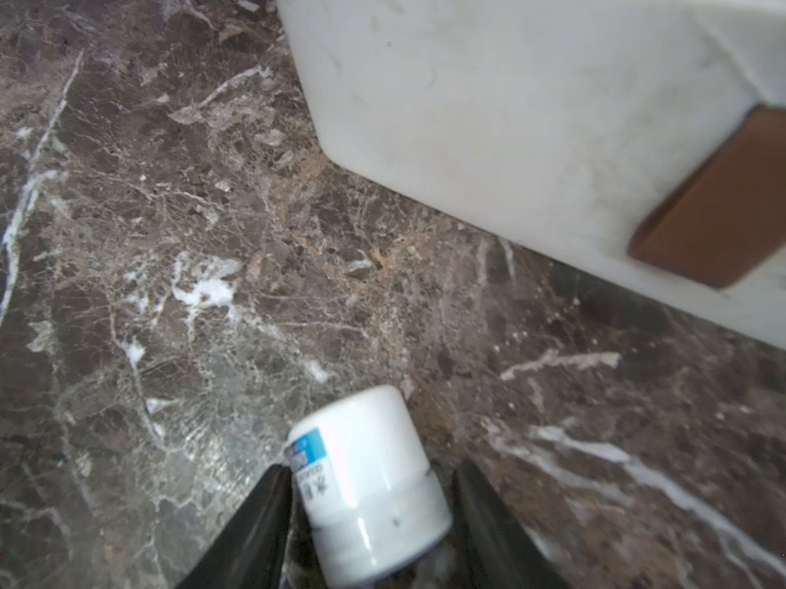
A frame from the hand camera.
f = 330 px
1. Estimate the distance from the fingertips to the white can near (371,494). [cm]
~2.2 cm
